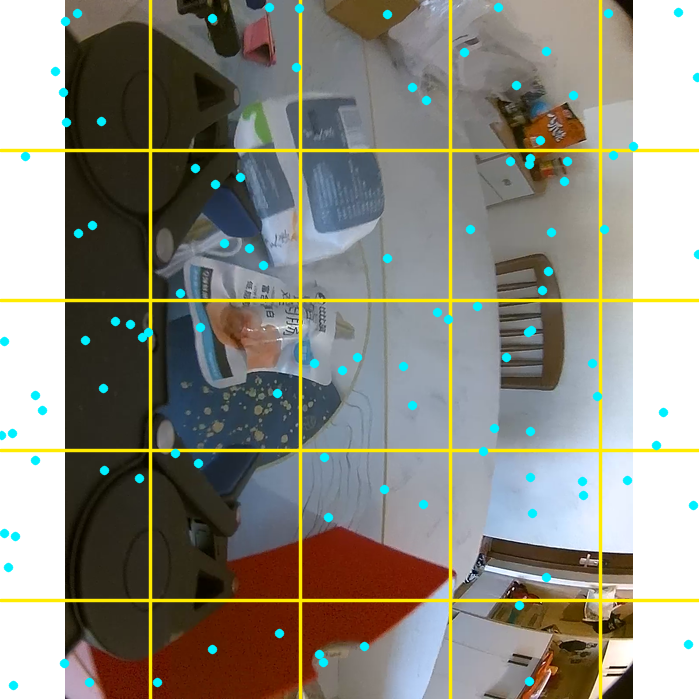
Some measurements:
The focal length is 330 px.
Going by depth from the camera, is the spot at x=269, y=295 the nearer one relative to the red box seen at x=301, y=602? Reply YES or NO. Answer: NO
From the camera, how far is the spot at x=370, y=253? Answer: 28.4 centimeters
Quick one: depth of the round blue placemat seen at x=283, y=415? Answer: 21.4 centimeters
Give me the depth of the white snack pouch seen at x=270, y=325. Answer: 19.1 centimeters
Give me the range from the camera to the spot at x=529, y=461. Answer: 95.0 centimeters
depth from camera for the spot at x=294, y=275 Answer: 22.7 centimeters
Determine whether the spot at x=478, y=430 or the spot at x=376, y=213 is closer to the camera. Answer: The spot at x=376, y=213
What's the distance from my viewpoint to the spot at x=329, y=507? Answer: 23.6 centimeters
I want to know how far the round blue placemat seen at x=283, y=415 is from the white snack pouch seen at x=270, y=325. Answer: 6.3 centimeters
